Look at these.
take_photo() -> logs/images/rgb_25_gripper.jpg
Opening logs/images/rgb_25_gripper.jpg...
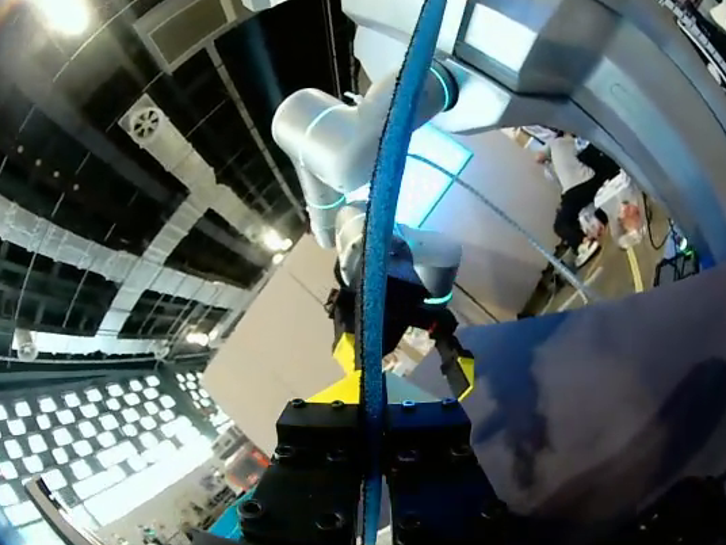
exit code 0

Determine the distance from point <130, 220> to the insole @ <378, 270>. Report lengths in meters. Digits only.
5.41
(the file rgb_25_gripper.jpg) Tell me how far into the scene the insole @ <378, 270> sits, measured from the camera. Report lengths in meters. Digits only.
0.08
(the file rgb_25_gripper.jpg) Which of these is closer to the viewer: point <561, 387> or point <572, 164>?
point <561, 387>
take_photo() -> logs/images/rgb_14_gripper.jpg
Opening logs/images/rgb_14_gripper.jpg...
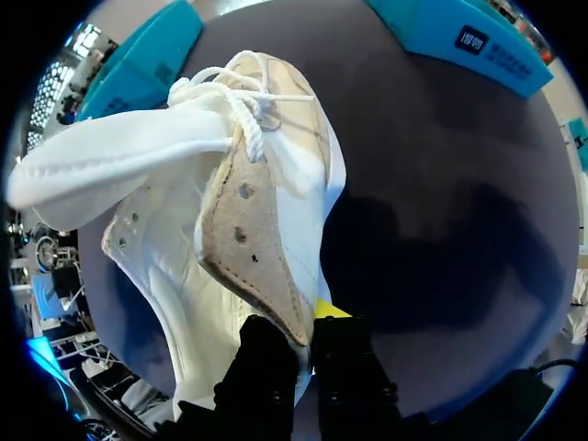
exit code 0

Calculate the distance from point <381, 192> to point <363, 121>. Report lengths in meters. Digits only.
0.08
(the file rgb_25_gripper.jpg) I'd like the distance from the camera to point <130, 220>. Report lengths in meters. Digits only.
3.64
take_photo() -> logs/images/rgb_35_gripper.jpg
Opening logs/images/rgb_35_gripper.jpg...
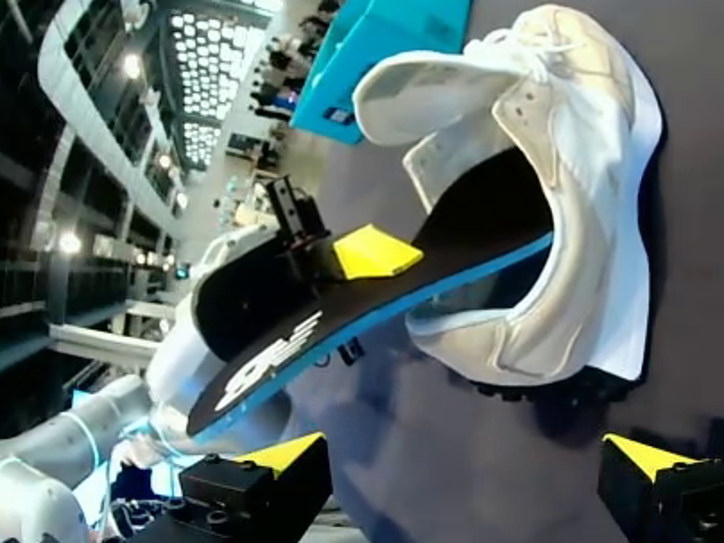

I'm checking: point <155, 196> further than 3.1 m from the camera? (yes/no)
yes
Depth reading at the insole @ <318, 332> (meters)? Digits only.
0.14
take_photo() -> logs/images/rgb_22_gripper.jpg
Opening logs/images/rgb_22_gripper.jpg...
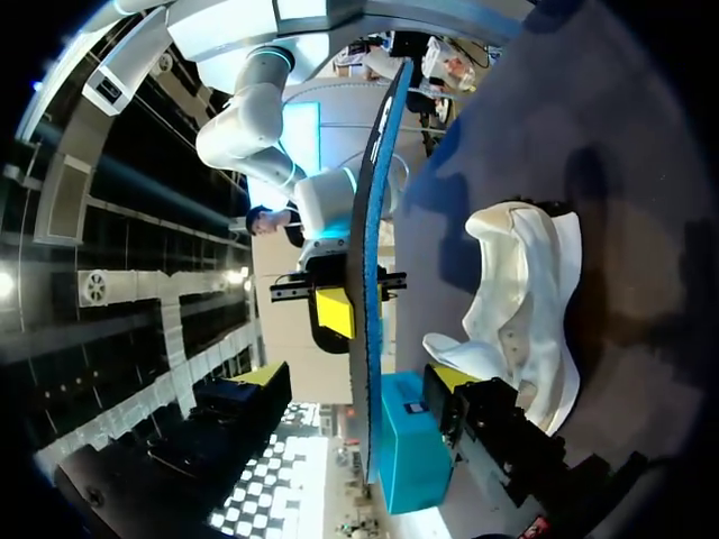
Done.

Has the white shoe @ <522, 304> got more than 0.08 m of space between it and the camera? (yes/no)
yes
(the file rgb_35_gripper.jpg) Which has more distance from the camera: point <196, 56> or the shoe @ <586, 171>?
point <196, 56>
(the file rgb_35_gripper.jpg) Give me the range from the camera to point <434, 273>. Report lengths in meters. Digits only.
0.15
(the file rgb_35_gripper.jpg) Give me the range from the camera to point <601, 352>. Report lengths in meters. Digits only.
0.16
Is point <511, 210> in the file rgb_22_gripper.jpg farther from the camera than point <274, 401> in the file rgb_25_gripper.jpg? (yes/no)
no
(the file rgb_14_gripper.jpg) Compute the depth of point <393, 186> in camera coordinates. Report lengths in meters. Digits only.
0.18
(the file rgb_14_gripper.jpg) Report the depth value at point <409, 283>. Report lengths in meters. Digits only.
0.17
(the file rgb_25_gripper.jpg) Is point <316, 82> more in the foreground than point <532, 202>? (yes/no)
no
